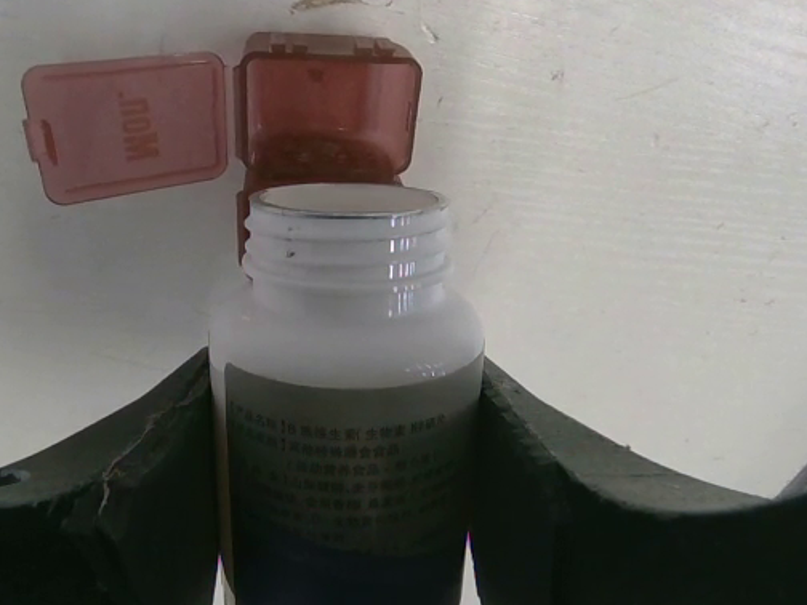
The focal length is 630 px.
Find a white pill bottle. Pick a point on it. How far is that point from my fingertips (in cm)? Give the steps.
Where the fingertips would meet: pixel (346, 359), depth ≈ 14.9 cm
White pill bottle: pixel (348, 352), depth ≈ 9.6 cm
Forward = object depth − fingertip depth = 9.6 − 14.9 = -5.3 cm
Right of the fingertips ≈ 0.0 cm
Down from the fingertips ≈ -0.7 cm
Distance = √(forward² + right² + down²) = √((-5.3)² + 0.0² + (-0.7)²) = 5.3 cm
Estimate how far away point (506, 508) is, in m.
0.096
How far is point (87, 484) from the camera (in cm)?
6.8
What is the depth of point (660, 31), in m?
0.152
